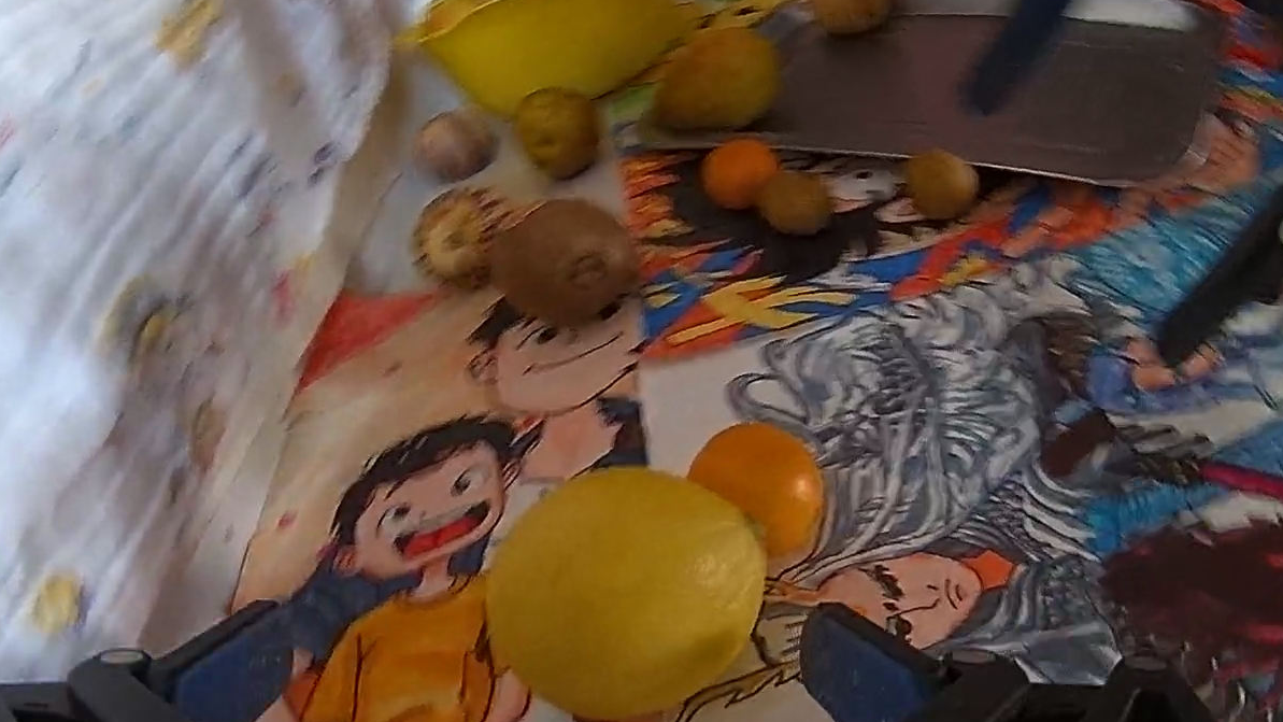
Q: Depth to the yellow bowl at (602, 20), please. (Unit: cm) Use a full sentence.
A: From the lens, the yellow bowl at (602, 20) is about 46.5 centimeters away.
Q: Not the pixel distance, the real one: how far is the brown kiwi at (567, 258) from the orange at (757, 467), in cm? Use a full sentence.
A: The 3D distance between the brown kiwi at (567, 258) and the orange at (757, 467) comes to 13.5 centimeters.
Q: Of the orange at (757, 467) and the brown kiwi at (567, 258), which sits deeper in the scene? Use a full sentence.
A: Measured from the camera, the farther of the orange at (757, 467) and the brown kiwi at (567, 258) is the brown kiwi.
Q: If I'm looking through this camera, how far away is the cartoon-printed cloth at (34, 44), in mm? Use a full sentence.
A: Measured from the camera, the cartoon-printed cloth at (34, 44) is 172 millimeters away.
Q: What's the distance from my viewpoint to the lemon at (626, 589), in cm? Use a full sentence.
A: The depth of the lemon at (626, 589) is 15.6 centimeters.
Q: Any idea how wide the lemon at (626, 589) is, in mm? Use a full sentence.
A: To fit around the lemon at (626, 589), the fingers should spread 55 millimeters.
